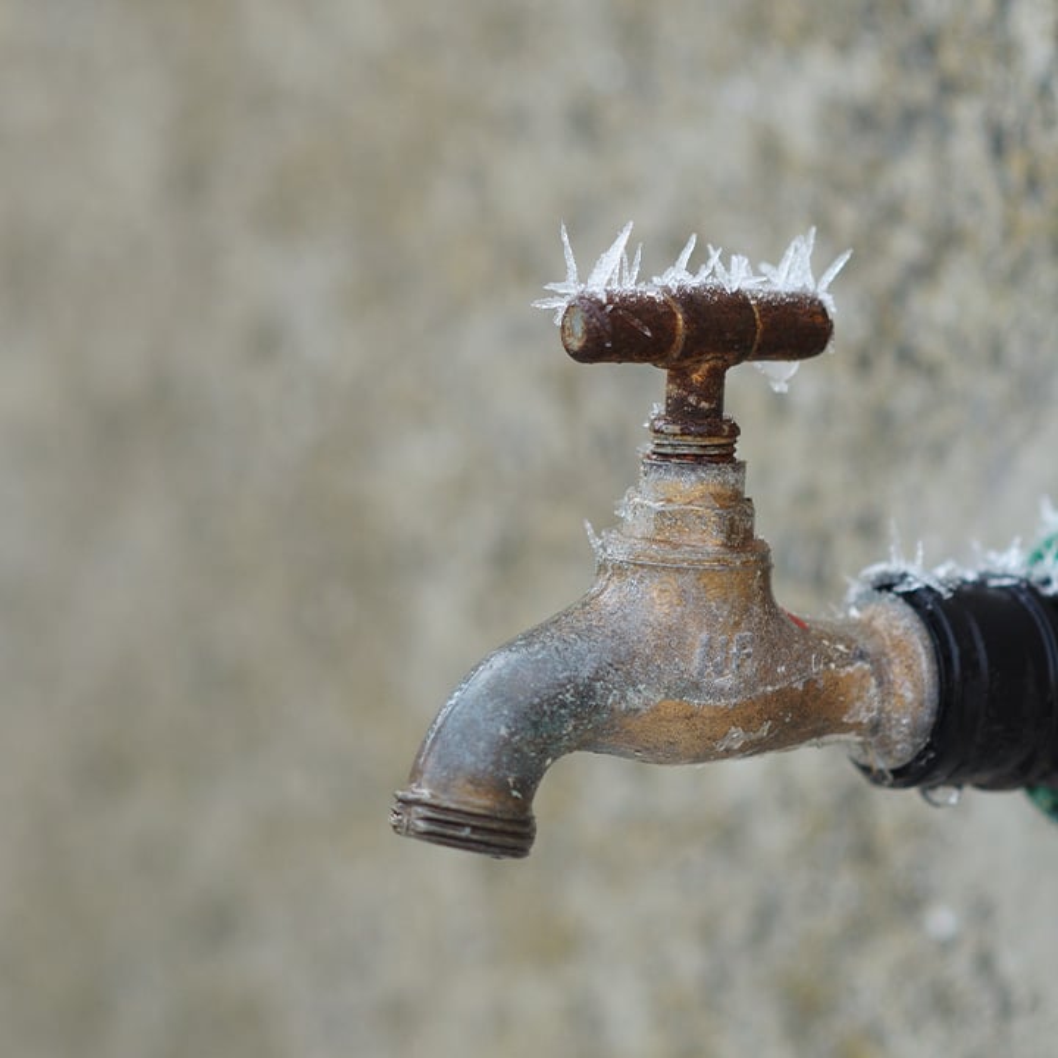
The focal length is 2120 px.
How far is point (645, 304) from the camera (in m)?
0.37
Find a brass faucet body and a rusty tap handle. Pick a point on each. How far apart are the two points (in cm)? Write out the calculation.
Brass faucet body: pixel (673, 607), depth ≈ 39.5 cm
Rusty tap handle: pixel (694, 343), depth ≈ 37.8 cm
Difference in the image plane ≈ 4.8 cm
Depth difference = 39.5 − 37.8 = 1.7 cm
Total distance = √(difference in the image plane² + depth difference²) = √(4.8² + 1.7²) = 5.1 cm
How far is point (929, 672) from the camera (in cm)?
42.2
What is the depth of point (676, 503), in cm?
39.7
